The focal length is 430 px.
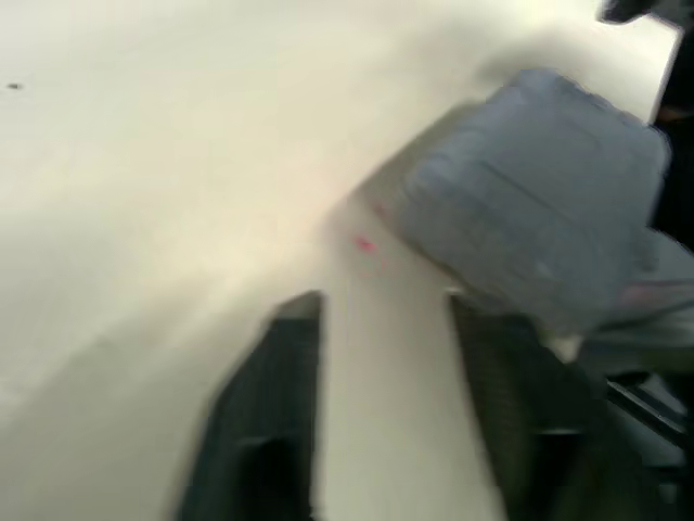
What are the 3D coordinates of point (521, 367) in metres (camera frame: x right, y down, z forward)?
(0.026, 0.016, 0.067)

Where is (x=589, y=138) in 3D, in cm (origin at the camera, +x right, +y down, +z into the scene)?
(13.9, -7.5, 25.2)

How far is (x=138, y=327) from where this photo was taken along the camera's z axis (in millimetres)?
160

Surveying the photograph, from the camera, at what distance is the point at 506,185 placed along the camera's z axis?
0.680 ft

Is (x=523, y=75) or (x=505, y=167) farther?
(x=523, y=75)

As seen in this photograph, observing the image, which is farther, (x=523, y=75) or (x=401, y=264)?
(x=523, y=75)

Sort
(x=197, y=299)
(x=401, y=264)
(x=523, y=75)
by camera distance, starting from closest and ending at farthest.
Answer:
(x=197, y=299), (x=401, y=264), (x=523, y=75)

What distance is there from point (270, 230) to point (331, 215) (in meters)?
0.03

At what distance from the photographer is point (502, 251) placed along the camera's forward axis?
0.632 ft

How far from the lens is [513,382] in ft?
0.21

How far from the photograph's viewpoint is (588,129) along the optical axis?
258 millimetres

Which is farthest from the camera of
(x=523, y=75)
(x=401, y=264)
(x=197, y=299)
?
(x=523, y=75)

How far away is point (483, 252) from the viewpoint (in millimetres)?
198

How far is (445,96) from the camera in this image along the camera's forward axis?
0.30 m

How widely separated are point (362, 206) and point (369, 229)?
0.01 meters

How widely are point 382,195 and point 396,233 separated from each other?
0.97 inches

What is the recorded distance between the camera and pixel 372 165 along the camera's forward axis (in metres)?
0.24

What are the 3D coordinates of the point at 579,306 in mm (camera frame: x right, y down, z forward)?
(98, 18, 187)

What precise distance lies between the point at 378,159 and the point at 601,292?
0.433 ft

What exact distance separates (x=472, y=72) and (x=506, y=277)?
222mm

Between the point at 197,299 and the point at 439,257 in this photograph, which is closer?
the point at 197,299

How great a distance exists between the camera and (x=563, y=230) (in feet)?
0.66
